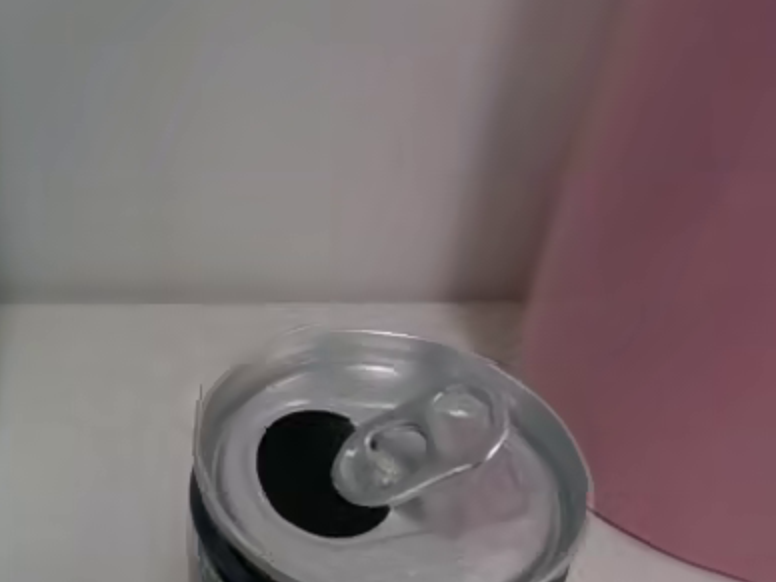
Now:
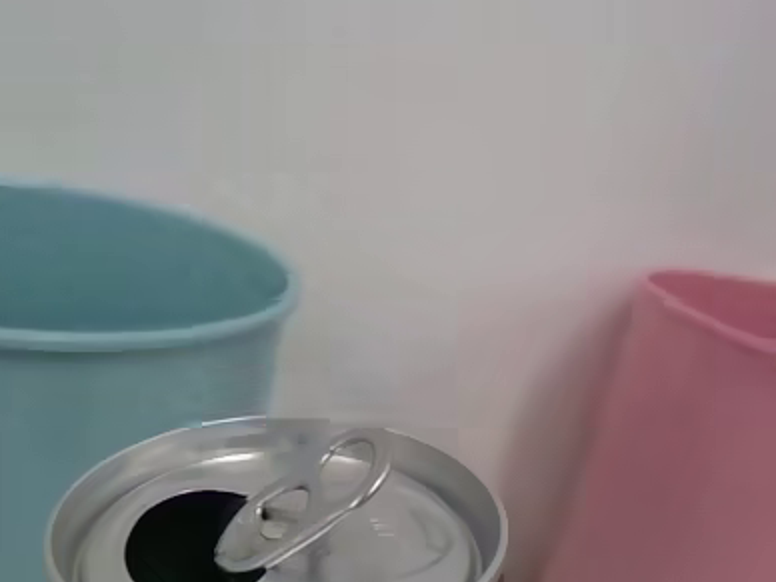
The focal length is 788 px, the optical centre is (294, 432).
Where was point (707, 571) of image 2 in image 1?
out of view
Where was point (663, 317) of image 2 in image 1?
out of view
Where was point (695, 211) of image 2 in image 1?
out of view
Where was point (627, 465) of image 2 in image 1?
out of view
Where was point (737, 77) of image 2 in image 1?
out of view
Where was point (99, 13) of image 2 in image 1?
out of view
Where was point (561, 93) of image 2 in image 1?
out of view
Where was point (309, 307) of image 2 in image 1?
out of view
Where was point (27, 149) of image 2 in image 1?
out of view
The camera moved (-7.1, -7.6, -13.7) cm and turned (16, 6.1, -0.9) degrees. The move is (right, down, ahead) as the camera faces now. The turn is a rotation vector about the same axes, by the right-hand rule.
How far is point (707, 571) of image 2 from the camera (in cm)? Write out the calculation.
Same point in image 1: out of view, so can't triangulate
Estimated depth ≈ 30.8 cm
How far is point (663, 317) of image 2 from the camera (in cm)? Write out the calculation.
Same point in image 1: out of view, so can't triangulate
Estimated depth ≈ 31.6 cm
